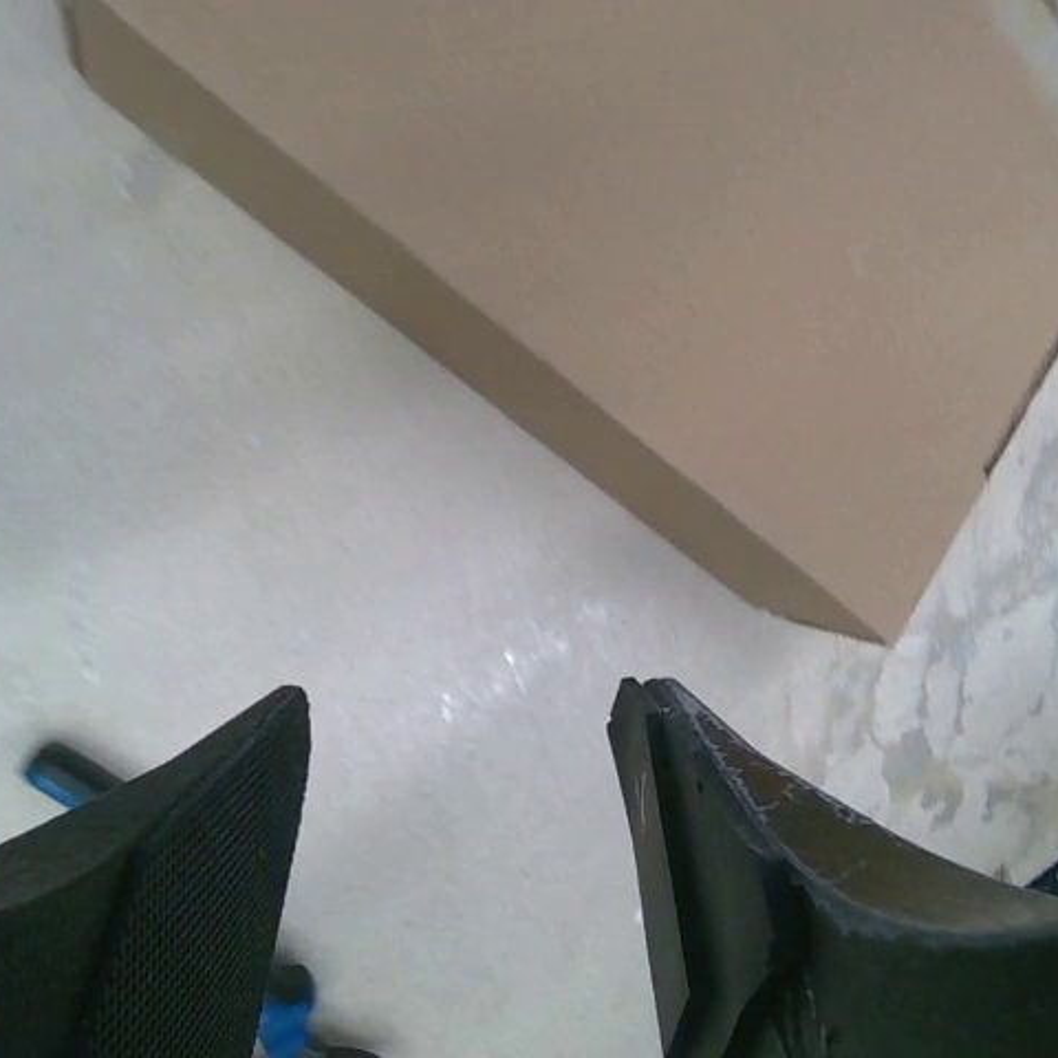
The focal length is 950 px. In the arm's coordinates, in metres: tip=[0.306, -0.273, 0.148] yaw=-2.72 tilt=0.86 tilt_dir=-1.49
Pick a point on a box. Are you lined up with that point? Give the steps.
Box: at (732, 225)
Spot straight below the gripper: (330, 598)
Gap right in the image ≈ 0.091 m
Gap up in the image ≈ 0.100 m
Image right, in the arm's axes = (cos(yaw), sin(yaw)) = (cos(-2.72), sin(-2.72)) = (-0.912, -0.409)
Image up, in the arm's axes = (-sin(yaw), cos(yaw)) = (0.409, -0.912)
Move = gap right × image right + gap up × image up = 0.091 × (-0.912, -0.409) + 0.100 × (0.409, -0.912) = (-0.042, -0.128) m
Goal = tip + move = (0.306, -0.273) + (-0.042, -0.128) = (0.264, -0.401) m
Distance to move = √((-0.042)² + (-0.128)²) = 0.135 m
Lined up (within 0.02 m)? 0.135 ≥ 0.02, so no
